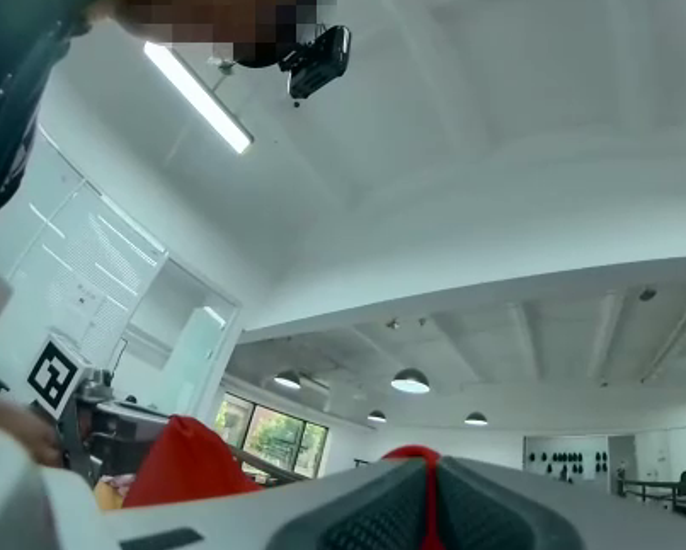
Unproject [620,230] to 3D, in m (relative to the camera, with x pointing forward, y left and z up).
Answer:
(0.913, -1.493, 0.355)

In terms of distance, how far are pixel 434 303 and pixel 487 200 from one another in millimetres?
997

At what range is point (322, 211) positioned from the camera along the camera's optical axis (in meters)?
3.483

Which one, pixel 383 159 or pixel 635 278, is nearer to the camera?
pixel 635 278

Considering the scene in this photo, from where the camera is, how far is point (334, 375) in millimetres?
7220

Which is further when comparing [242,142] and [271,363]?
[271,363]

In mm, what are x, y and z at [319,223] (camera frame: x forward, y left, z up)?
(3699, 334, 698)

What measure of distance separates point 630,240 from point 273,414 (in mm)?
8167

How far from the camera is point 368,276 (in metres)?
2.133

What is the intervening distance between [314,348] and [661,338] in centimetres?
802.1

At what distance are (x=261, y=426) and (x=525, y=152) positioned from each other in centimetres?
808.2

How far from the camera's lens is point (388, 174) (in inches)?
113.88

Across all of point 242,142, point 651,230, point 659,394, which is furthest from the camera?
point 659,394

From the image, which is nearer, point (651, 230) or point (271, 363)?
point (651, 230)

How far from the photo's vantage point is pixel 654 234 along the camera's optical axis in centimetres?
74.6

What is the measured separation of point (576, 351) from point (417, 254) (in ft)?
15.624

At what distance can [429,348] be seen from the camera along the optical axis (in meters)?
5.205

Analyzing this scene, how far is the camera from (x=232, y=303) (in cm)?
307.8

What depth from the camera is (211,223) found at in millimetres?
3257

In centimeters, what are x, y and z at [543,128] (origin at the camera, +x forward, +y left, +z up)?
(181.1, -169.4, 148.7)

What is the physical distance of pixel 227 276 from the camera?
3.183 meters

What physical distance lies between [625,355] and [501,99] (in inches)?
211.12

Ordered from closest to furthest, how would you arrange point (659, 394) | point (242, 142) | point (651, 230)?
point (651, 230), point (242, 142), point (659, 394)
